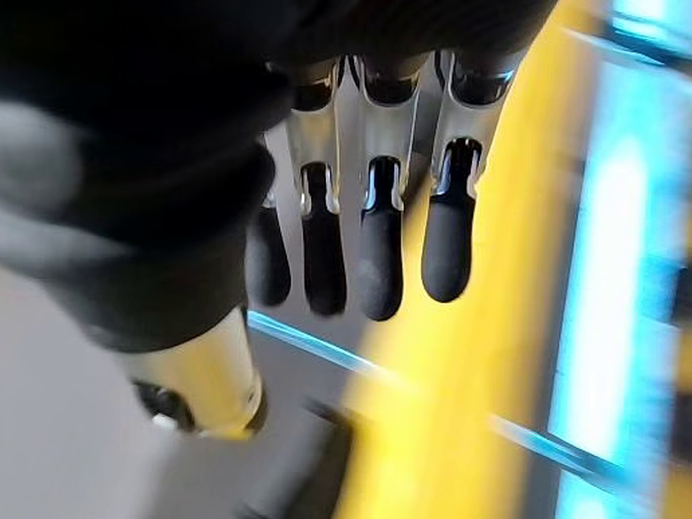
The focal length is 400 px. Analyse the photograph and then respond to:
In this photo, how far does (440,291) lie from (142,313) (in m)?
0.088

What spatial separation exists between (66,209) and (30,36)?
0.82 inches

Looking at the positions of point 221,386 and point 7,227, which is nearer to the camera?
point 7,227

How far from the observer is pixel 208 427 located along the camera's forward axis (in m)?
0.099

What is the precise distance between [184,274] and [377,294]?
0.307 feet

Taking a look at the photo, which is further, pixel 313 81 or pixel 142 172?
pixel 313 81

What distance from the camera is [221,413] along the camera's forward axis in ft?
0.319

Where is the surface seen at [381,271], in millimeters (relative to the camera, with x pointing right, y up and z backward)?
(13, -4, -148)

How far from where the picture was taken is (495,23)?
0.064m

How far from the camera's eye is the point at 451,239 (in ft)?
0.419

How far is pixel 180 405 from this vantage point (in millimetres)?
93

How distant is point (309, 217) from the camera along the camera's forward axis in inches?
6.08

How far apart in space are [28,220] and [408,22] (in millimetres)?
62

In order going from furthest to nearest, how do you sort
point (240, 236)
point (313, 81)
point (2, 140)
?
point (313, 81), point (240, 236), point (2, 140)

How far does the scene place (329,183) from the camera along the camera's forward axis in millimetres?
150

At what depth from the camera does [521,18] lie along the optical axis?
0.208 feet

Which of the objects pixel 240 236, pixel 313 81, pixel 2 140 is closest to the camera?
pixel 2 140

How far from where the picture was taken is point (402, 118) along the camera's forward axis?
0.413ft

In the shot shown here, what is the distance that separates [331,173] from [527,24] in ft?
0.298

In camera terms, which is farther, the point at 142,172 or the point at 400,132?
the point at 400,132

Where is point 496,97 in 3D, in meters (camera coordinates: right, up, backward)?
(0.042, 0.045, -0.110)

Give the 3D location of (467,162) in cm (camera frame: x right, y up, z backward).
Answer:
(3.7, 3.0, -12.3)

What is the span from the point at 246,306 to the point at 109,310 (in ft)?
0.085
